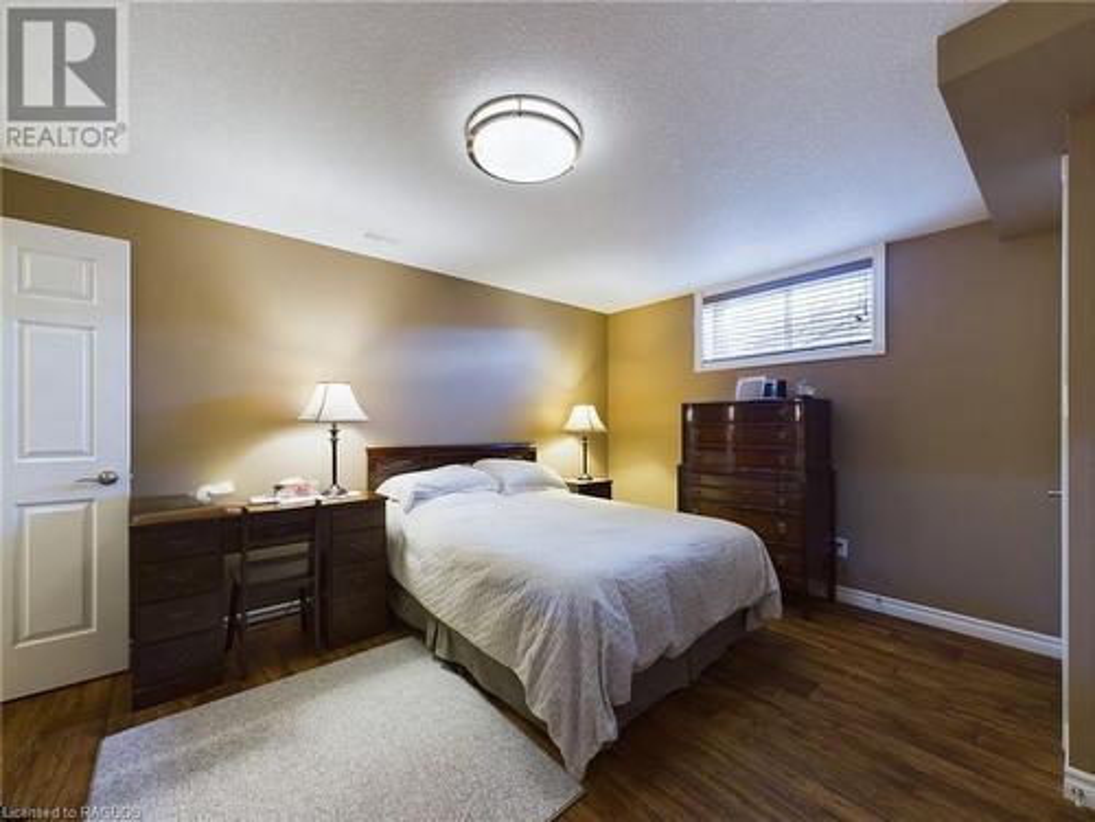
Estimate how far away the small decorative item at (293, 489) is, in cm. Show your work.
Opposite edges: (273, 493), (319, 492)
Actual size ≈ 27.5 cm
Apparent size = √((319 - 273)² + (493 - 492)²) = 46 px
Focal length ≈ 460 px
Depth = focal length · actual size / apparent size = 460 · 27.5 / 46 = 275.0 cm
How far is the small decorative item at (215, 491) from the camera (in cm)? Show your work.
Opposite edges: (194, 496), (235, 489)
Actual size ≈ 23.2 cm
Apparent size = √((235 - 194)² + (496 - 489)²) = 42 px
Depth = focal length · actual size / apparent size = 460 · 23.2 / 42 = 254.1 cm
